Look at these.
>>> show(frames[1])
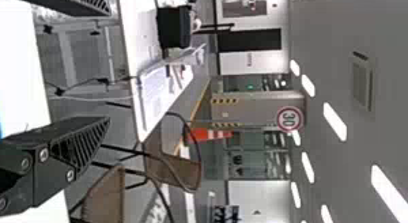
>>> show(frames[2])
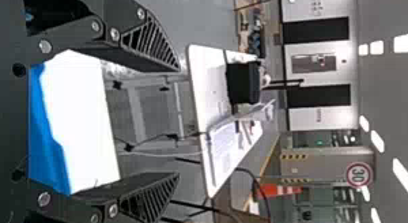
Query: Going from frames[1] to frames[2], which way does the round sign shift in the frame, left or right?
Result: Right.
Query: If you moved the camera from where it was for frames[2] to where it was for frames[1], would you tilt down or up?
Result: Down.
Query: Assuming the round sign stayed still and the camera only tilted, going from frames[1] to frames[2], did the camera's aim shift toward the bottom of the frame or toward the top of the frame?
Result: Toward the top of the frame.
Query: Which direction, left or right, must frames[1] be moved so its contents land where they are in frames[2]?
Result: Right.
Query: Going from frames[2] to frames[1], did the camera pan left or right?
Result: Right.
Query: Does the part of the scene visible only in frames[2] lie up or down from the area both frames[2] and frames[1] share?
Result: Up.
